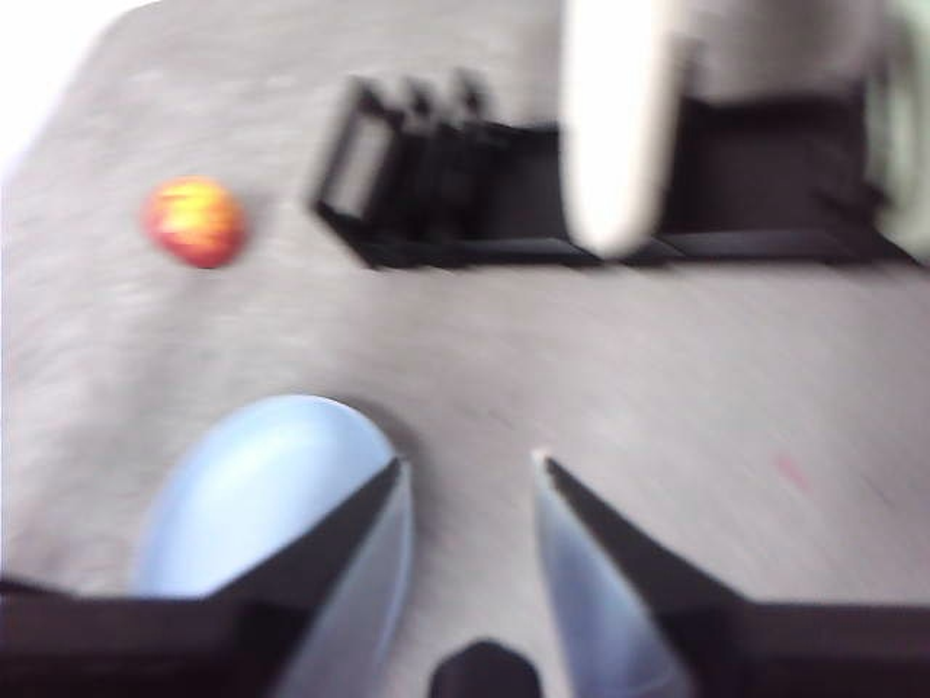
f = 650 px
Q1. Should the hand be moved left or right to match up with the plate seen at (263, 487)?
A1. left

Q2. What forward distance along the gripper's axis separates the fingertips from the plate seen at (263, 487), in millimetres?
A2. about 270 mm

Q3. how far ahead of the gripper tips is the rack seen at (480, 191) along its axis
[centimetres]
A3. about 37.5 cm

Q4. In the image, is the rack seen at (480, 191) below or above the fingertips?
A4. above

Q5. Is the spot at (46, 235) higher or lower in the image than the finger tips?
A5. higher

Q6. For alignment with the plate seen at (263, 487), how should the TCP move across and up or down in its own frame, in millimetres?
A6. left 145 mm / down 181 mm

